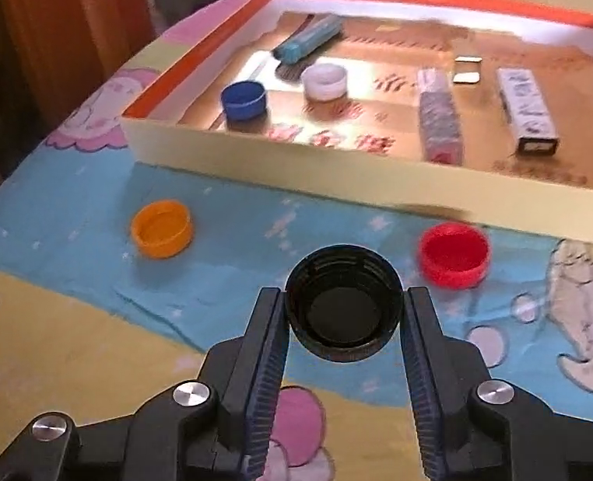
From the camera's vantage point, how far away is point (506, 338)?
0.581ft

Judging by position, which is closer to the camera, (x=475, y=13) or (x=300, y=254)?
(x=300, y=254)

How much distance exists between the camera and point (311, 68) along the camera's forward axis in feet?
0.997

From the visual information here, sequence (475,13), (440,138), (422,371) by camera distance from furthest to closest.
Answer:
(475,13), (440,138), (422,371)

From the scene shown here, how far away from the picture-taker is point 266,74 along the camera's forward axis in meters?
0.331

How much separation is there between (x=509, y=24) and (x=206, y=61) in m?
0.246

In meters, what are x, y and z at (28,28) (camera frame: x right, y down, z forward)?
(-0.211, -0.153, 0.300)

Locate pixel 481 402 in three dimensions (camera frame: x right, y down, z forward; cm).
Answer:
(3.2, 3.0, 7.8)

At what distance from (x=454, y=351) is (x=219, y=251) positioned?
0.494ft

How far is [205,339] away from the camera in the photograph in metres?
0.196

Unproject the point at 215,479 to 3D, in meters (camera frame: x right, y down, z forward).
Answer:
(-0.014, 0.041, 0.074)

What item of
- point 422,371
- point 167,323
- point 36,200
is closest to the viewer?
point 422,371

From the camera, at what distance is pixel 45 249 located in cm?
24.1

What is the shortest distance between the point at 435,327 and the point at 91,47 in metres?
0.377

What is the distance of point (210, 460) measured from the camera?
75 mm

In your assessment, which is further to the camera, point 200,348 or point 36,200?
point 36,200

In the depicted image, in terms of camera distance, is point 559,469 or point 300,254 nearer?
point 559,469

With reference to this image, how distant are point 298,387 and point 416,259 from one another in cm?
7.8

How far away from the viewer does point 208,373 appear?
0.094 metres

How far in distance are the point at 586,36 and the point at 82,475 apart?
1.365ft

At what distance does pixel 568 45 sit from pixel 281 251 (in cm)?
29.6

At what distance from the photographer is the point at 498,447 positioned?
0.073 m

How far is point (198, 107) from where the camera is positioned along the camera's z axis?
31.6 cm
